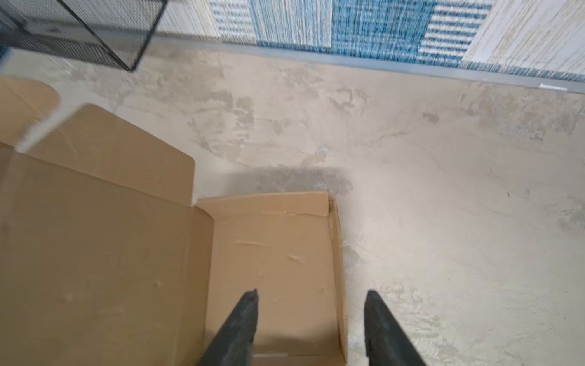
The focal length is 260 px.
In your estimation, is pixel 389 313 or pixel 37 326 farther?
pixel 37 326

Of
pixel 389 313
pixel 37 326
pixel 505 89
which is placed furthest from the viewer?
pixel 505 89

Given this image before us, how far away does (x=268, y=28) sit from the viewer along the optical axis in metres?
0.424

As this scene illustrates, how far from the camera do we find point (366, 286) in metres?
0.306

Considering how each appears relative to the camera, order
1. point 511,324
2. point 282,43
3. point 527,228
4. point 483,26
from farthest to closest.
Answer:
1. point 282,43
2. point 483,26
3. point 527,228
4. point 511,324

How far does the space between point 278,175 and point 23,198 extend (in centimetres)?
23.8

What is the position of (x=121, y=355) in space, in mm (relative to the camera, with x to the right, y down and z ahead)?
(-130, 123, 223)

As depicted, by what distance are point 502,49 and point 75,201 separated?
530 millimetres

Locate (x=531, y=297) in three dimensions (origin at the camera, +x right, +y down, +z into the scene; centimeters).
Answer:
(26.4, 11.7, 28.1)

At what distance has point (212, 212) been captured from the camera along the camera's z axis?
1.090 feet

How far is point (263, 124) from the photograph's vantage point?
38.6cm

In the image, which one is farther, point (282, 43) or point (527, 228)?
point (282, 43)

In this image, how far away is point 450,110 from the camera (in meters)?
0.356

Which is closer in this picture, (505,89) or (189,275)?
(189,275)

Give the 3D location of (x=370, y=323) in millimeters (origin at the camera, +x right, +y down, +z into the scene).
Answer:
(26, 43, 89)

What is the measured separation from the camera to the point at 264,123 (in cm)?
38.7

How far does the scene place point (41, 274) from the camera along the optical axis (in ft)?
0.589

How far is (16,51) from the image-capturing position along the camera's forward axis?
0.498 metres

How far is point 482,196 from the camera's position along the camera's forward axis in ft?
1.041

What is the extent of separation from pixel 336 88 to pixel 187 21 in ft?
0.943

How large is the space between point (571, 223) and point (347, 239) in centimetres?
26.9

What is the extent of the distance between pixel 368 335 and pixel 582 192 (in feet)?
1.310

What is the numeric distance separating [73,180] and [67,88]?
0.369 m
